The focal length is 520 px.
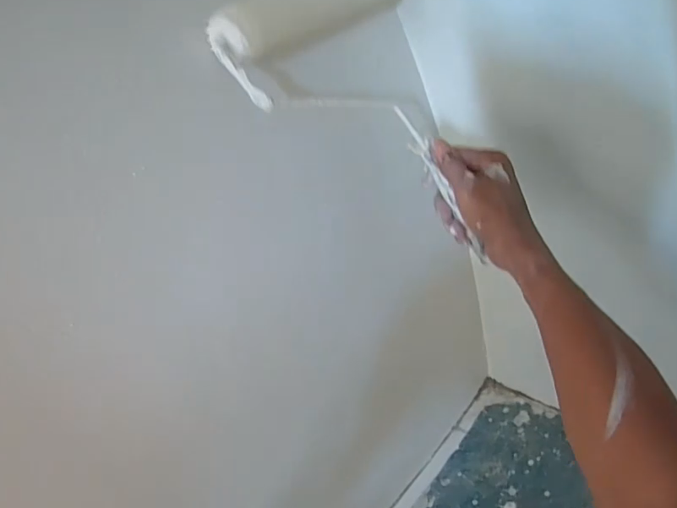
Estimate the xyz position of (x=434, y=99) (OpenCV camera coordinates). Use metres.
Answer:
(0.129, -0.206, 0.659)

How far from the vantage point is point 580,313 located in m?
0.374

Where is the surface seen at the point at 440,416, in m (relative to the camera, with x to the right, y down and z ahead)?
(0.177, 0.263, 0.833)

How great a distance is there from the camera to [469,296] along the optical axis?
0.805 m

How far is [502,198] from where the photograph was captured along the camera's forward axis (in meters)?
0.443

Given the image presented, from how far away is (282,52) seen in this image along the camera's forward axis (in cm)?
45.8

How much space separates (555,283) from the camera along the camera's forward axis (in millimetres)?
406

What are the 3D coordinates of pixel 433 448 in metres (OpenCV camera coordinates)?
(0.171, 0.323, 0.835)

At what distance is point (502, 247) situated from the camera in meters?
0.448

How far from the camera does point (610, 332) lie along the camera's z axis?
0.362 meters

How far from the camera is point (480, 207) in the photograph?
444 millimetres

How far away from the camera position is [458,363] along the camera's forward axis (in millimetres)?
828
